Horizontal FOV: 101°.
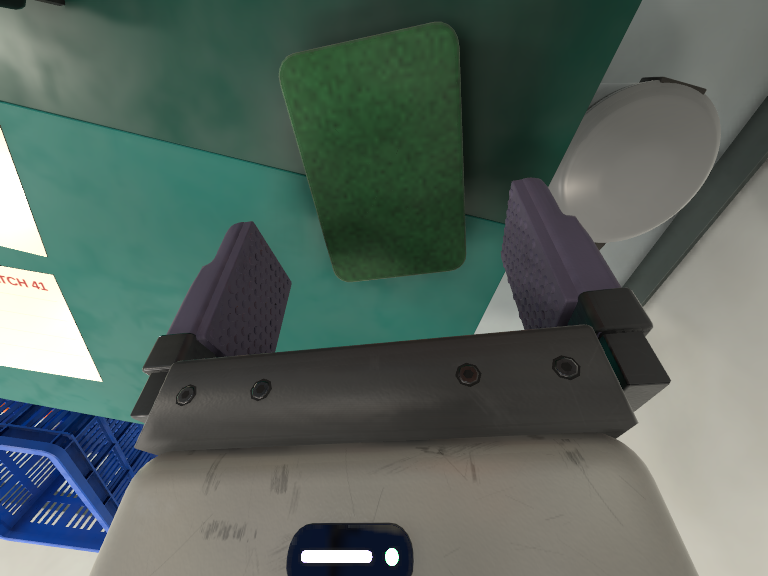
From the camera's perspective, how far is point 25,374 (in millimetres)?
267

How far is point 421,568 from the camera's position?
0.04 m

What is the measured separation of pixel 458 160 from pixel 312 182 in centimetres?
6.0

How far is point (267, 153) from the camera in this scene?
16.0 cm

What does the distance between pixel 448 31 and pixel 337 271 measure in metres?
0.10

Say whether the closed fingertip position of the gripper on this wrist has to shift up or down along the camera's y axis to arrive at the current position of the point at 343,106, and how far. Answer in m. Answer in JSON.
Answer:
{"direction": "up", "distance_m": 0.048}

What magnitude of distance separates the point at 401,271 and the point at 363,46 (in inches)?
3.49

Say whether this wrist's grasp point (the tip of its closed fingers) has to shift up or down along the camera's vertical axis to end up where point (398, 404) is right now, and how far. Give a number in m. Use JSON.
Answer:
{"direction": "down", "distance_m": 0.042}

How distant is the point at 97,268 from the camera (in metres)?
0.20

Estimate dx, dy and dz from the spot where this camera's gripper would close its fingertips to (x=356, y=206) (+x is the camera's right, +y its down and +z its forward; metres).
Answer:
(-0.012, -0.016, 0.008)

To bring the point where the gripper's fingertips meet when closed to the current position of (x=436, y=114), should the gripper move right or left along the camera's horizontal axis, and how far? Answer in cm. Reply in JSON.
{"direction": "right", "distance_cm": 1.9}

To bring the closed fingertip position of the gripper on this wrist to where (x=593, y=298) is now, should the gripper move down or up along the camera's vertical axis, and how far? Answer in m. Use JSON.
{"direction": "down", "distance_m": 0.022}

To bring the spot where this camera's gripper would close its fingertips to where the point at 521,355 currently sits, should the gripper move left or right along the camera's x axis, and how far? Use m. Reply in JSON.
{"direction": "right", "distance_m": 0.027}

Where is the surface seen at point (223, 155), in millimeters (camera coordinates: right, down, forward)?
(-82, -67, 162)

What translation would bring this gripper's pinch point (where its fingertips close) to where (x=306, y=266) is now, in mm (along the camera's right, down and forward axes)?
(-47, 7, 63)

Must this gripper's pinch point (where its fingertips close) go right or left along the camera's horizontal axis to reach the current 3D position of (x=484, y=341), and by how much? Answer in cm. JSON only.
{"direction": "right", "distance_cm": 2.1}

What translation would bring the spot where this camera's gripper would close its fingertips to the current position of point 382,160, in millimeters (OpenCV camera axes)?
(-1, -31, -2)

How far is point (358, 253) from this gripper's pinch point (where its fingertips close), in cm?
2.4

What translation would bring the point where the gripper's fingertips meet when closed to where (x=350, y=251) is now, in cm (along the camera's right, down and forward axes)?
(-1.6, 0.3, 2.0)

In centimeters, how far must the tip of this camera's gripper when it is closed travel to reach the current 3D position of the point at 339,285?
7.7
